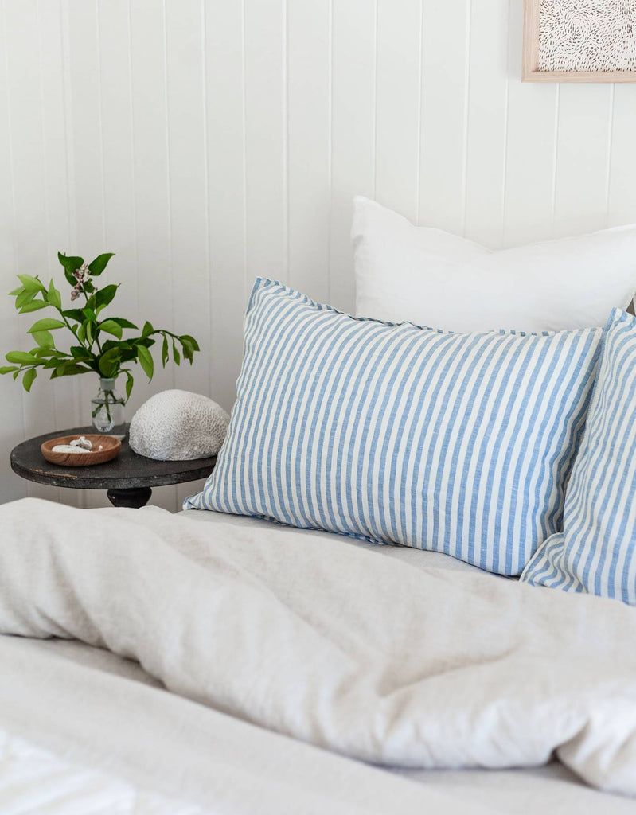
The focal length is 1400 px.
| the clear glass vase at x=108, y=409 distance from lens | 3.2 m |
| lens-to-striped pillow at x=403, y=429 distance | 2.4 m |
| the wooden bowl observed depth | 3.0 m |
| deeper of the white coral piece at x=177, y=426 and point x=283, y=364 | the white coral piece at x=177, y=426 |
